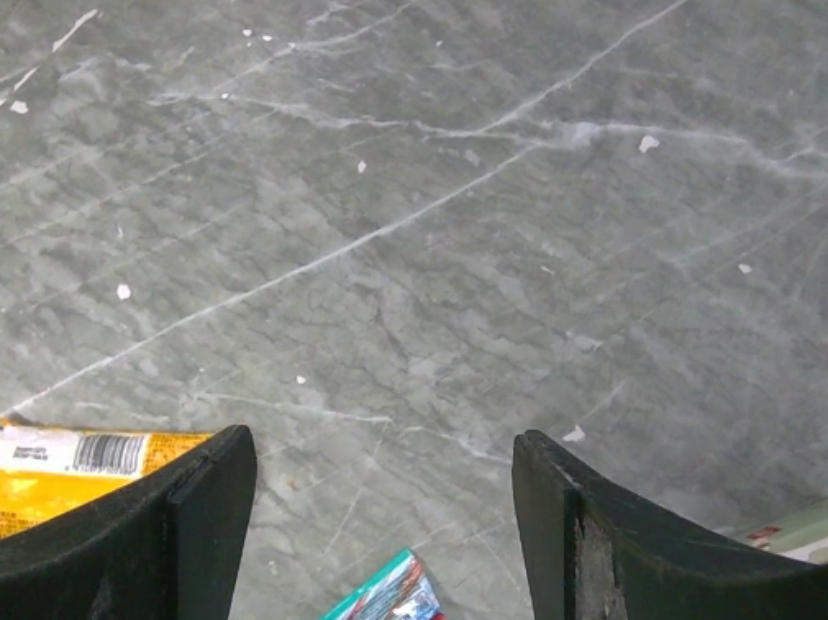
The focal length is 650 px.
Question: Which way to the small white box located at <827, 528> from the tool tip, left or right?
Answer: right

Question: left or right for the yellow packet located at <43, 466>
Answer: left

